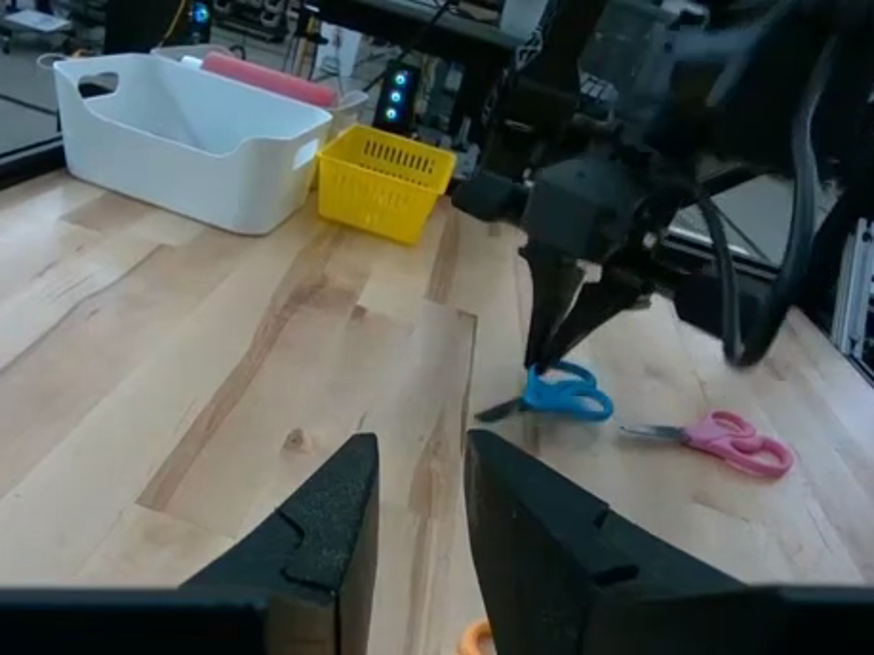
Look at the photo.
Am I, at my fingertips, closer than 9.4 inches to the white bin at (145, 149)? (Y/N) N
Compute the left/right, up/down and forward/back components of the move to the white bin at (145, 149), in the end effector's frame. left by 7.0 inches, up by 1.5 inches, forward by 15.3 inches
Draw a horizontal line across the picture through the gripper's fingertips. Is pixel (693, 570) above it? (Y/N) N
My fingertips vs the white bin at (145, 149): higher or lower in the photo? lower
